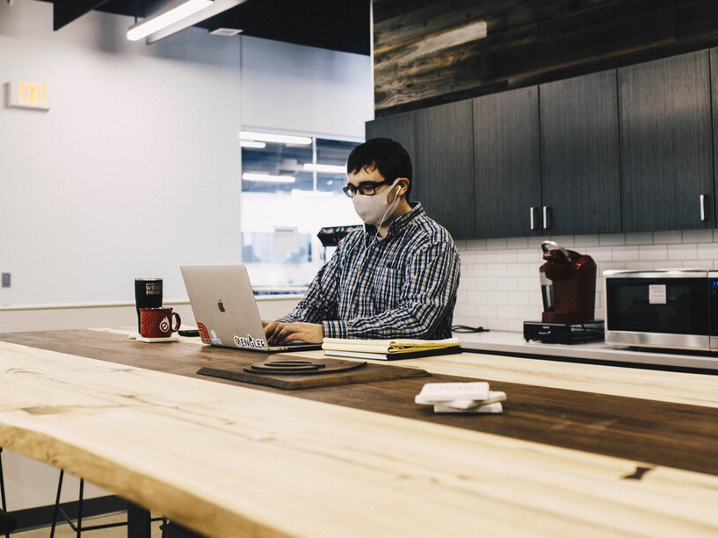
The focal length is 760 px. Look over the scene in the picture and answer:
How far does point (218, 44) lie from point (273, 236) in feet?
5.37

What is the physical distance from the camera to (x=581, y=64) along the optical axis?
3636 mm

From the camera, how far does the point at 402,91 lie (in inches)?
175

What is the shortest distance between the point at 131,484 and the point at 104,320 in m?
2.92

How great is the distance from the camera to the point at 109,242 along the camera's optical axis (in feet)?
18.0

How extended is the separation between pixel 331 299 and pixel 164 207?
11.0 feet

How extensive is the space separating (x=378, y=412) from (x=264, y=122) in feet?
17.9

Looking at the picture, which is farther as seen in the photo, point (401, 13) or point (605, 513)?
point (401, 13)

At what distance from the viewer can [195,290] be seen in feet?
6.69

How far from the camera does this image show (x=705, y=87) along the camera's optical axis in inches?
123

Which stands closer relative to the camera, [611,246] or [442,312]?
[442,312]

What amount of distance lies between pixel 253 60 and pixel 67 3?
1.66m

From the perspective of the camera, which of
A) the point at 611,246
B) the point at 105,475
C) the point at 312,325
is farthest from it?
the point at 611,246

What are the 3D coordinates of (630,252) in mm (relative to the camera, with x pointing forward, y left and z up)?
(3646, -1292, 79)

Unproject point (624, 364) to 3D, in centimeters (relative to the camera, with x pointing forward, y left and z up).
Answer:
(309, -107, -39)

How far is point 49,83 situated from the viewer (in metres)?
5.25

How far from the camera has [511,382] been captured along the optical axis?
1349 millimetres

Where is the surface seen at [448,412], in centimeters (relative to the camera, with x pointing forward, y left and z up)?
(104, -12, -20)

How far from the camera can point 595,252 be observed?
376 centimetres

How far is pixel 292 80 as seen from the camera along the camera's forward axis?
643 cm

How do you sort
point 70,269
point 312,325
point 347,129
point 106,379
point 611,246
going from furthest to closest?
1. point 347,129
2. point 70,269
3. point 611,246
4. point 312,325
5. point 106,379

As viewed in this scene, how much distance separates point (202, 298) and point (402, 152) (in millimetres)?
918

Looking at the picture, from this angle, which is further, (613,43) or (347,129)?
(347,129)
